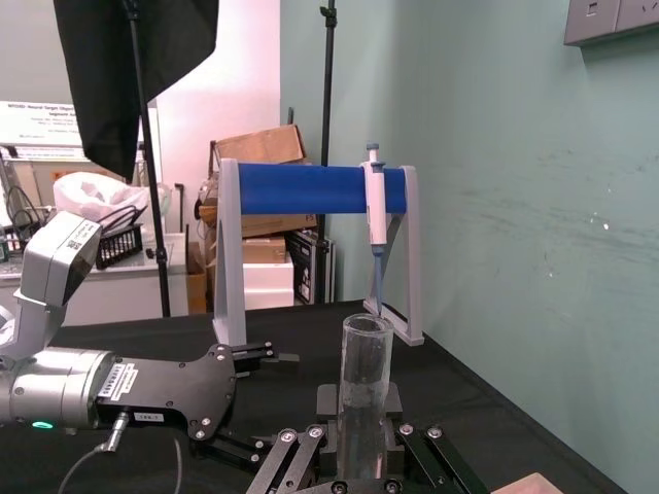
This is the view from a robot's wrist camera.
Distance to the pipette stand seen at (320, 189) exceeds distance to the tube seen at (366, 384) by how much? About 0.429 meters
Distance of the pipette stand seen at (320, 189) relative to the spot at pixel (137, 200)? About 0.869 meters
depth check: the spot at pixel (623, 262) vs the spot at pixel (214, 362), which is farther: The spot at pixel (623, 262)
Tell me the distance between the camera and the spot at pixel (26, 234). About 1.231 meters
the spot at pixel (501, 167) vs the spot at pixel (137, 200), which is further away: The spot at pixel (137, 200)
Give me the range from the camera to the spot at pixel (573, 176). About 0.713 meters
